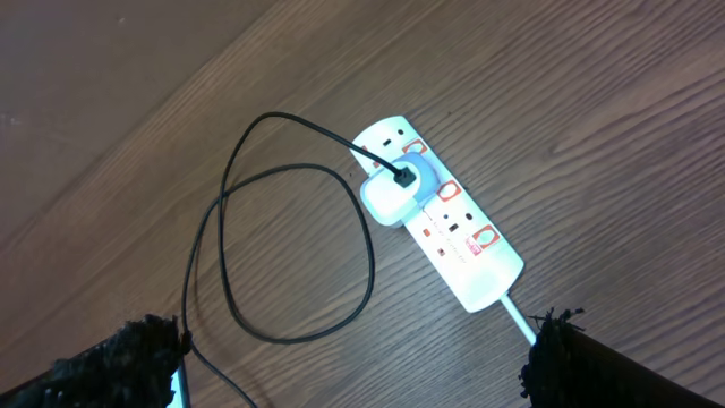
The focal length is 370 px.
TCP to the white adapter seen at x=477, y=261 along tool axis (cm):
20.2
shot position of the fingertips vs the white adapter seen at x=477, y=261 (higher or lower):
lower
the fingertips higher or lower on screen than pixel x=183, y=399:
higher
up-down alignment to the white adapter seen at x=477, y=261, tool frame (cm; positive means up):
-11.1
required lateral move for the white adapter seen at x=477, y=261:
right
